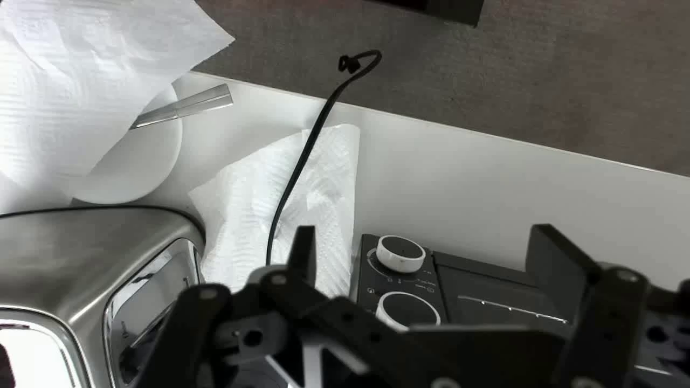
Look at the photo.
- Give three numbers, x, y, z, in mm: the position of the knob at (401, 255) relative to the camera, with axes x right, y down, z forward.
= 44, 48, 328
